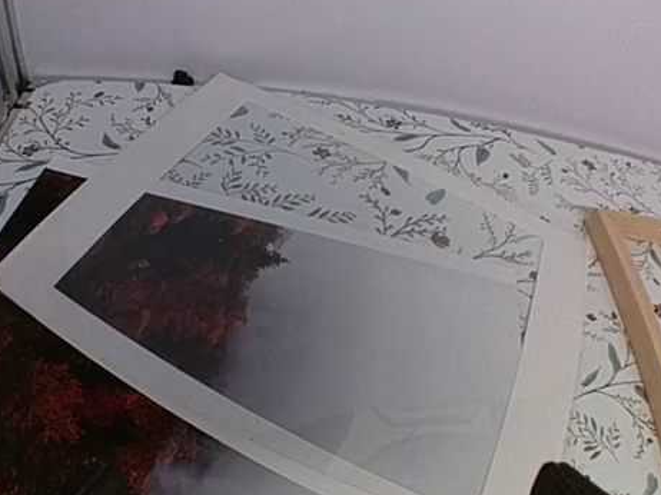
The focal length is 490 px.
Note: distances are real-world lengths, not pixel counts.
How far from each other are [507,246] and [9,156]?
17.23 inches

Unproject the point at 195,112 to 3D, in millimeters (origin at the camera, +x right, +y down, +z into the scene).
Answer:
(-125, -125, 428)

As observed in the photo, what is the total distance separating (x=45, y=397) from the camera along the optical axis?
246mm

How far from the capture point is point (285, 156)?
1.348ft

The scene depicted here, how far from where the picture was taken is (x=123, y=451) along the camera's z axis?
239 mm

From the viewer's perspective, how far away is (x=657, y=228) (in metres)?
0.415

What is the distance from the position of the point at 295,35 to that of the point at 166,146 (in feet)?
0.557

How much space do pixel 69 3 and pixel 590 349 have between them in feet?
1.855

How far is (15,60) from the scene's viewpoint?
423 mm

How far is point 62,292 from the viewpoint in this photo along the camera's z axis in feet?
0.953

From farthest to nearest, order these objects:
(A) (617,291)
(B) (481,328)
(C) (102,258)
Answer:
(A) (617,291) > (B) (481,328) > (C) (102,258)

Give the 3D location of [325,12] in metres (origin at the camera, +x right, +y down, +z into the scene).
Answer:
(-0.005, -0.224, 0.427)

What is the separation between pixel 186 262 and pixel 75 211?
10.2cm

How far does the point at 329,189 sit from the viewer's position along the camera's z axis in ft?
1.295

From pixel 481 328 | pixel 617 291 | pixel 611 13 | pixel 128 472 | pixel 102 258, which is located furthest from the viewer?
pixel 611 13

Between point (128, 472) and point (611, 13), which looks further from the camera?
point (611, 13)

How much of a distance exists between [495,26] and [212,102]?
0.291m

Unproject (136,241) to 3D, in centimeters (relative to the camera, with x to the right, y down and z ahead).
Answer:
(-13.8, -0.5, 32.9)

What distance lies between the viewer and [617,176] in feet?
1.640

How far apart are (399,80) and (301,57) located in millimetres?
106

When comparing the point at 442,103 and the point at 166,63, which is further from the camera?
the point at 442,103

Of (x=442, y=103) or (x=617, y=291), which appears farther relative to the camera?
(x=442, y=103)

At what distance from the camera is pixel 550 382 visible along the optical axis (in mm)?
317
